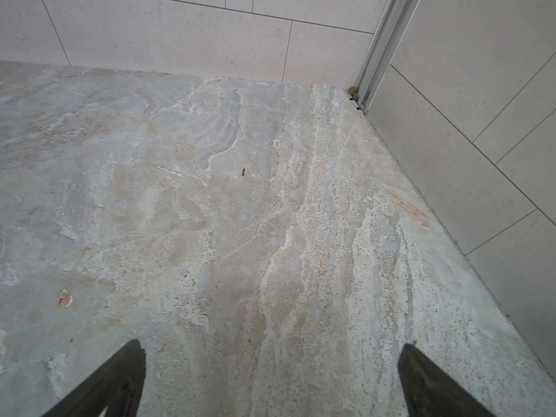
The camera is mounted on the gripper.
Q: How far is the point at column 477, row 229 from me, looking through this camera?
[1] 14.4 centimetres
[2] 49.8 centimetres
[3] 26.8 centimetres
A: 3
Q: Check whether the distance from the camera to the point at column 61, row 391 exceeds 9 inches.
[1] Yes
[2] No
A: 2
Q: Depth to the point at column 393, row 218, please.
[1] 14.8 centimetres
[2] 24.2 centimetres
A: 2
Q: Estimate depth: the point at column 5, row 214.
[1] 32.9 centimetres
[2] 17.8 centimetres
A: 2
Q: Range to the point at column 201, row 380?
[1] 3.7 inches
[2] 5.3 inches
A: 2
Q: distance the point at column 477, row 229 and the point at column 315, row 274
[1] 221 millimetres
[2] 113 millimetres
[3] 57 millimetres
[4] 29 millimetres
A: 1
